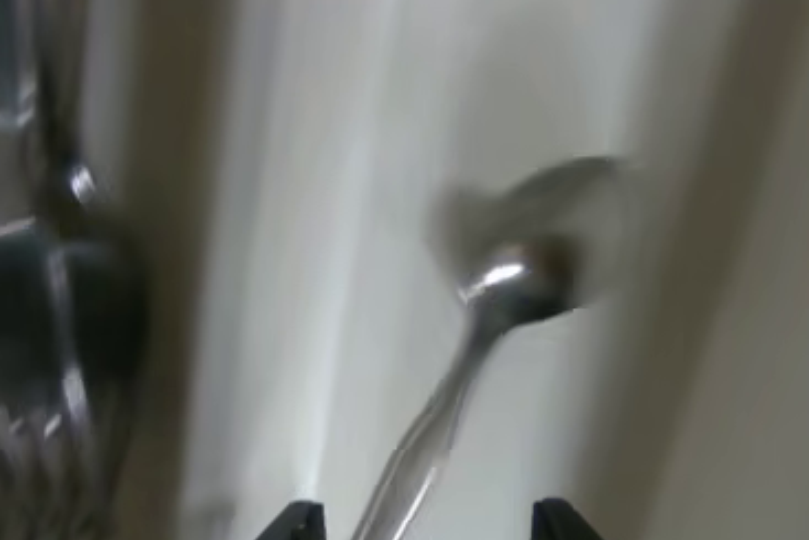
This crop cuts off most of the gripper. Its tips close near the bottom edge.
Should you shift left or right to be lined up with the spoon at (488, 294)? right
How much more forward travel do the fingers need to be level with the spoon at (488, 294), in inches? 2.1 in
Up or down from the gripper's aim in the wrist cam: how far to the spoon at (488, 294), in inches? up by 0.4 in
